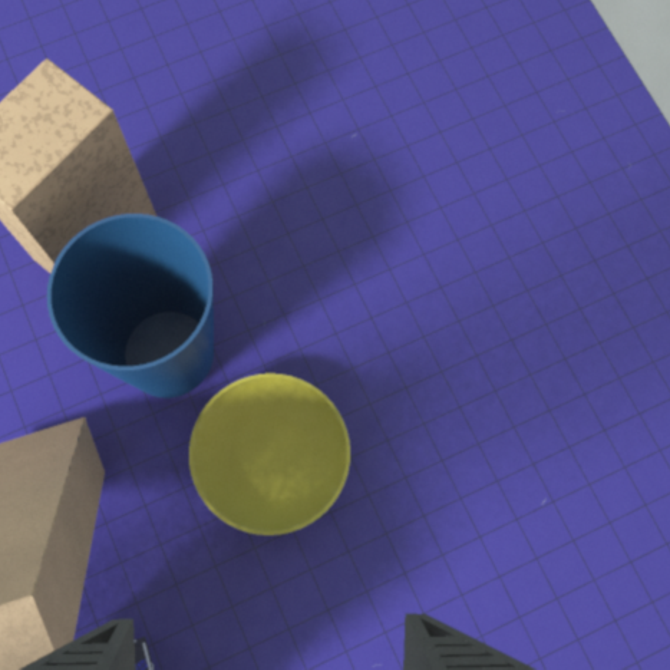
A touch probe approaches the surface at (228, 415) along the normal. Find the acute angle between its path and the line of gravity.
42°
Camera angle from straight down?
16°
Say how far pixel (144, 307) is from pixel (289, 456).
13.5 cm
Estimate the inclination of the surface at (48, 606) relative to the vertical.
0°
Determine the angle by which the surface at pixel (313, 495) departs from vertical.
49°
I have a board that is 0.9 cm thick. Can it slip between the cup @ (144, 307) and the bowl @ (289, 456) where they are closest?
yes
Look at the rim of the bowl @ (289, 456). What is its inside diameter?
9.5 cm
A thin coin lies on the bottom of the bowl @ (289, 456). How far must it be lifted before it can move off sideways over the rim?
2.6 cm
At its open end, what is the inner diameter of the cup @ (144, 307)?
8.2 cm
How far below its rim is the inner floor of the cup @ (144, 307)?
13.1 cm
